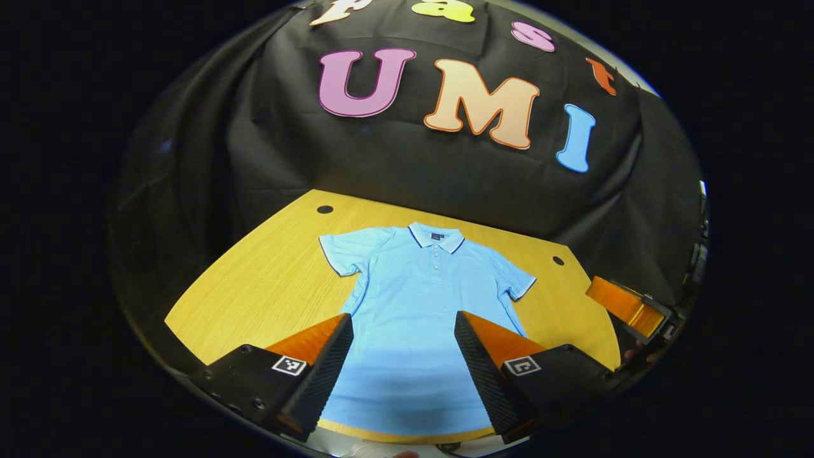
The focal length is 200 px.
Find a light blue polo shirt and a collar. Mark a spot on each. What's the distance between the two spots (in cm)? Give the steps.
Light blue polo shirt: at (430, 274), depth: about 43.9 cm
Collar: at (453, 239), depth: about 55.2 cm
Offset in the image plane: about 11.4 cm
Depth offset = 55.2 - 43.9 = 11.3 cm
Distance = sqrt(offset in the image plane^2 + depth offset^2) = sqrt(11.4^2 + 11.3^2) = 16.1 cm
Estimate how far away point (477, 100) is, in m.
0.443
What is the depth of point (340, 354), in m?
0.102
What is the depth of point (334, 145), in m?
0.591
